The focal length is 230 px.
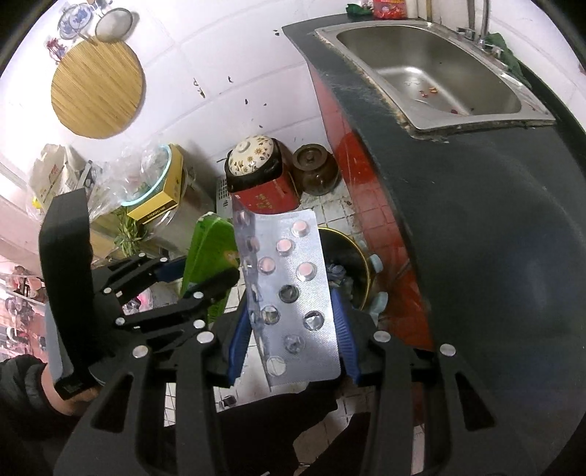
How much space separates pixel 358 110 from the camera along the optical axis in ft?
0.814

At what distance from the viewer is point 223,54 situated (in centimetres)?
55.0

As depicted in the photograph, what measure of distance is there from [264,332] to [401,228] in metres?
0.157

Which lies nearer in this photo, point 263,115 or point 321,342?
point 321,342

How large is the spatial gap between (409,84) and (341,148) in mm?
317

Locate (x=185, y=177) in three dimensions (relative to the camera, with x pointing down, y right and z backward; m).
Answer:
(-0.270, -0.466, -0.855)

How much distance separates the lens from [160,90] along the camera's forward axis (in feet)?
1.957

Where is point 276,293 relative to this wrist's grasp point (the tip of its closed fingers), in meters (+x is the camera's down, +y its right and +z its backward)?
(-0.010, -0.011, 0.017)

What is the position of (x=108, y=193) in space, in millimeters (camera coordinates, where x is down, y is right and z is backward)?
(-184, -727, -640)

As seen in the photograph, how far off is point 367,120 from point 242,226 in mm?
219

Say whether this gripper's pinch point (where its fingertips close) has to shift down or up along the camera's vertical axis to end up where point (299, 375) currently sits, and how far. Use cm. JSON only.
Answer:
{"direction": "down", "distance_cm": 3.2}

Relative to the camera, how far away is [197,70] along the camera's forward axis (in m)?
0.578

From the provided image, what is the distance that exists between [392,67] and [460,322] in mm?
686

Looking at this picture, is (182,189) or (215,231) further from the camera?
(182,189)

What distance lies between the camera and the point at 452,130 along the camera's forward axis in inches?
7.85

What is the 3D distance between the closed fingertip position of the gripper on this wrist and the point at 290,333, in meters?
0.026

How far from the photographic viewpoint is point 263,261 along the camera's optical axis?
0.117 metres

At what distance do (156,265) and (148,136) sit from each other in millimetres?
944

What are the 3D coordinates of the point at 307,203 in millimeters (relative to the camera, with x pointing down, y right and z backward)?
(-184, 62, -1093)

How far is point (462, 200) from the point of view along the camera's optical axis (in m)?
0.175

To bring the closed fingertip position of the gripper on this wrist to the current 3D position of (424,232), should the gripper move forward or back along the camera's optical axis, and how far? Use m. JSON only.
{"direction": "forward", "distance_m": 0.048}

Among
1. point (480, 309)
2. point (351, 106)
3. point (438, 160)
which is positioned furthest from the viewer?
point (351, 106)

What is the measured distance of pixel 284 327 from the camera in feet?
0.349

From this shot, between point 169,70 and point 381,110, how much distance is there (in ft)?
2.548

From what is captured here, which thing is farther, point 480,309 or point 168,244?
point 168,244

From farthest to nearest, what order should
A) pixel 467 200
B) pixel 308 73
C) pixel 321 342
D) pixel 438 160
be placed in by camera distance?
pixel 308 73
pixel 438 160
pixel 467 200
pixel 321 342

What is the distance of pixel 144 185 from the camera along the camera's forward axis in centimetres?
70.9
